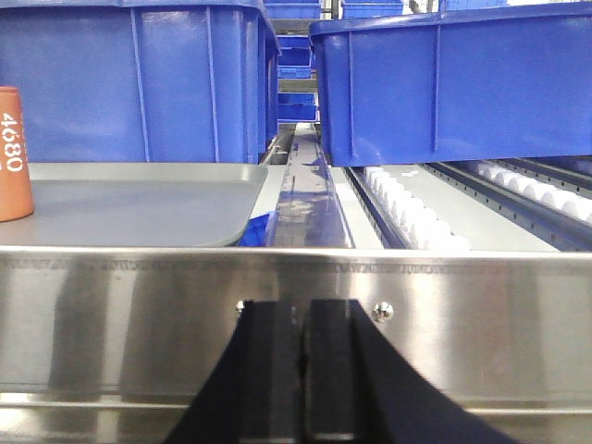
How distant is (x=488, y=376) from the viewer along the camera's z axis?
186 mm

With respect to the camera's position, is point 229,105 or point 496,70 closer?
point 229,105

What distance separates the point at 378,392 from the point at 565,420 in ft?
0.522

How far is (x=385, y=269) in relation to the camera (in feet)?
0.577

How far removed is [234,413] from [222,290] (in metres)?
0.107

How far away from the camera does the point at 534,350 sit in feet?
0.601

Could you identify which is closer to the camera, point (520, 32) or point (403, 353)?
point (403, 353)

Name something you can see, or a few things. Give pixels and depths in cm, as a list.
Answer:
- grey tray [140,208]: 33.3 cm
- capacitor [14,153]: 28.9 cm
- shelf rail [444,324]: 18.1 cm

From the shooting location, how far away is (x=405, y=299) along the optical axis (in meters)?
0.179

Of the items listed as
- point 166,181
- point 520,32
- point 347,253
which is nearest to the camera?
point 347,253

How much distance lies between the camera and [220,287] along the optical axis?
17.8 centimetres

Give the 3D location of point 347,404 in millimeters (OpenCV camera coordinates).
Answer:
(9, 34, 79)

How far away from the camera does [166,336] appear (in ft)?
0.601

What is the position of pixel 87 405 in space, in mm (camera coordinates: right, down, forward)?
(-85, 82, 189)

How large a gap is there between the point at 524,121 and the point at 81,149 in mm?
501

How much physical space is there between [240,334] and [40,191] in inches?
13.80

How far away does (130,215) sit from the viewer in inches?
12.52

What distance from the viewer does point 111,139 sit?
435 mm
